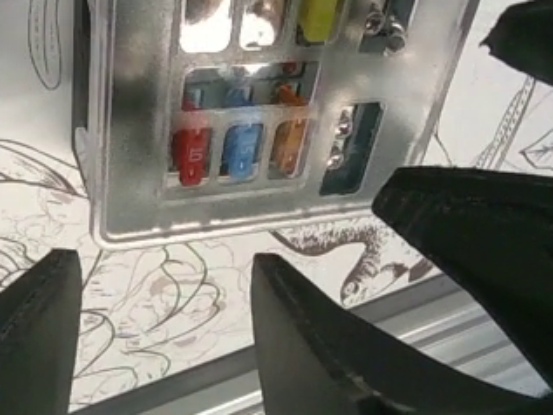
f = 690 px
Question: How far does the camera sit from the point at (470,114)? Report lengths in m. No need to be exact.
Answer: 0.24 metres

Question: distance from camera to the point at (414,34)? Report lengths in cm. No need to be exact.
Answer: 16 centimetres

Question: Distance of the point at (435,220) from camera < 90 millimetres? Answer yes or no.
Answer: no

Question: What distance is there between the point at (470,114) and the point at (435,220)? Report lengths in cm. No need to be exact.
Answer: 12 centimetres

